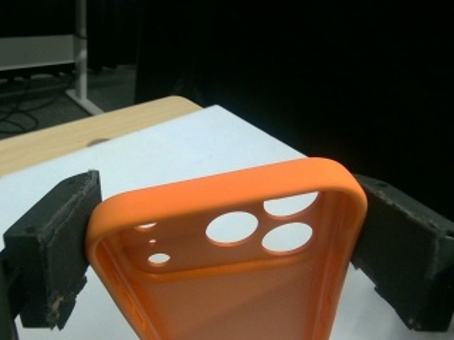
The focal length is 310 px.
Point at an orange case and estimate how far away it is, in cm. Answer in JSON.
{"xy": [233, 289], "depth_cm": 10.1}
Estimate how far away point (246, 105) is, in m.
1.23
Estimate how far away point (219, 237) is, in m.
0.34
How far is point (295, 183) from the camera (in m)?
0.07
